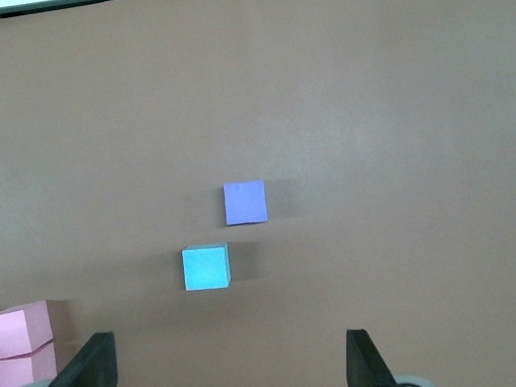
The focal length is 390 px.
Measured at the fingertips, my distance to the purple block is 403 mm.
